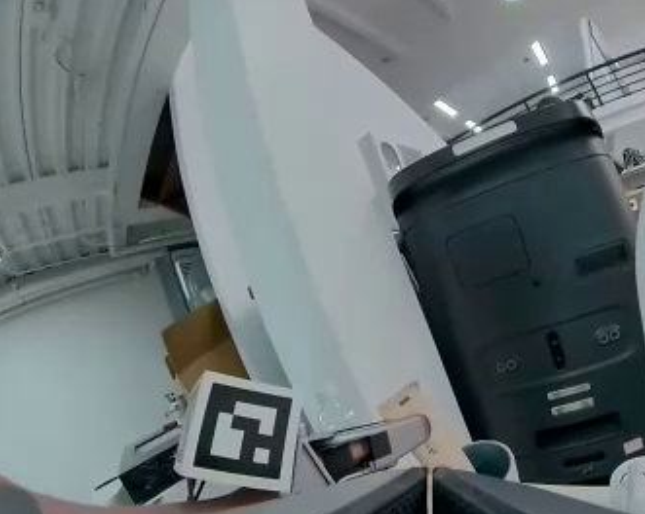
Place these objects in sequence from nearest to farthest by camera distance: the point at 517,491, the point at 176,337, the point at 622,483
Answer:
the point at 517,491
the point at 622,483
the point at 176,337

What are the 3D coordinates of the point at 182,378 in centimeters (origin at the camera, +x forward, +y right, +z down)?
(132.9, -67.6, 51.8)

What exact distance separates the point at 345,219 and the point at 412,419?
1.296ft

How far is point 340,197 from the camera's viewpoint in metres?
0.565

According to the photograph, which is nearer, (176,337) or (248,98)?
(248,98)

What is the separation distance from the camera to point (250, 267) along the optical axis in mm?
597

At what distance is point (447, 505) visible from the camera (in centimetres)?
6.7

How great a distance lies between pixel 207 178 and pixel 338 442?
1.524 meters

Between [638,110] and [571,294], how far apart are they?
591.1cm

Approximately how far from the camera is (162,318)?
346.8cm

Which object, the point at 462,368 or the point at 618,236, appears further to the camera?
the point at 462,368

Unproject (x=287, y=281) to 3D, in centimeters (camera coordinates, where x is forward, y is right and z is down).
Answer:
(50.9, -5.8, 3.9)

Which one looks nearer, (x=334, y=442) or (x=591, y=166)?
(x=334, y=442)

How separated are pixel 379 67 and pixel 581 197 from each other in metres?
5.819

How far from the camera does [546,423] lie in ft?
1.443

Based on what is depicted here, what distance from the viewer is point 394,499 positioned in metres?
0.068

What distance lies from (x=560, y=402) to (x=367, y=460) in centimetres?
54.0

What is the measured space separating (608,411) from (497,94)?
254.63 inches

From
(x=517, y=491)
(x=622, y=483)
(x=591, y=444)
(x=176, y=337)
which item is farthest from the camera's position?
(x=176, y=337)

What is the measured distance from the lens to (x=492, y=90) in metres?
5.032

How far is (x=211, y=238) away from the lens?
1416 millimetres

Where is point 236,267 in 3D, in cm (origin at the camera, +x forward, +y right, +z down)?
(140.8, -38.6, 4.1)

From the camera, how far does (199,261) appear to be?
2214 mm
